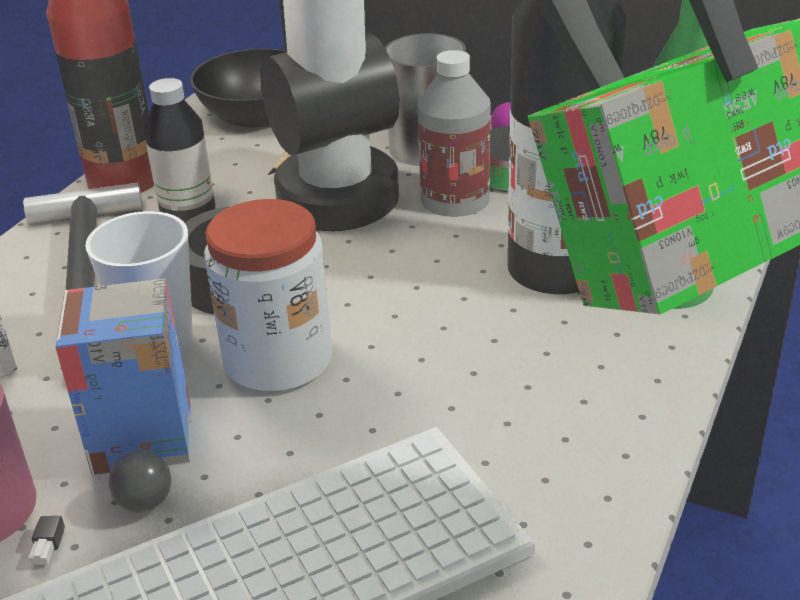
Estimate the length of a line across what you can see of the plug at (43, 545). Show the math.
Real span ≈ 3.5 cm
Opposite edges: (37, 564), (54, 516)
Apparent span = sqrt((54 - 37)^2 + (564 - 516)^2) = 51 px
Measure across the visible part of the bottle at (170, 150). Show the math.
Real span ≈ 5.4 cm
Opposite edges: (148, 155), (205, 144)
Apparent span = sqrt((205 - 148)^2 + (155 - 144)^2) = 58 px
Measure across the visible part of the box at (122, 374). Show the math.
Real span ≈ 11.9 cm
Opposite edges: (105, 286), (137, 449)
Apparent span = sqrt((137 - 105)^2 + (449 - 286)^2) = 166 px
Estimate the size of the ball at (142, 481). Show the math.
Real span ≈ 4.1 cm
Opposite edges: (108, 481), (170, 481)
Apparent span = 170 - 108 = 62 px
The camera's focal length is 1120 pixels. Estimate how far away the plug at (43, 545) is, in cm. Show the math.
Depth = focal length * real span / apparent span = 1120 * 3.5 / 51 = 76.9 cm
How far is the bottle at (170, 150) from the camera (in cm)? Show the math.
Depth = focal length * real span / apparent span = 1120 * 5.4 / 58 = 104.3 cm
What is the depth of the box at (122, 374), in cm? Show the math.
Depth = focal length * real span / apparent span = 1120 * 11.9 / 166 = 80.3 cm
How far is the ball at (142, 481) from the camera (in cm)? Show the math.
Depth = focal length * real span / apparent span = 1120 * 4.1 / 62 = 74.1 cm
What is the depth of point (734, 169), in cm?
55.1
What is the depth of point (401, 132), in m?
1.148
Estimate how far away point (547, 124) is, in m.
0.556
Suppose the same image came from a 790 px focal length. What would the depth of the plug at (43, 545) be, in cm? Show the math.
Depth = focal length * real span / apparent span = 790 * 3.5 / 51 = 54.2 cm
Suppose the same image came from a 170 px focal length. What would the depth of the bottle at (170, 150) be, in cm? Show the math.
Depth = focal length * real span / apparent span = 170 * 5.4 / 58 = 15.8 cm
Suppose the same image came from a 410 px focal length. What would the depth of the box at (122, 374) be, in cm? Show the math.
Depth = focal length * real span / apparent span = 410 * 11.9 / 166 = 29.4 cm
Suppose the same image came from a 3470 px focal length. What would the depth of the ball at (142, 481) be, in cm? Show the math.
Depth = focal length * real span / apparent span = 3470 * 4.1 / 62 = 229.5 cm
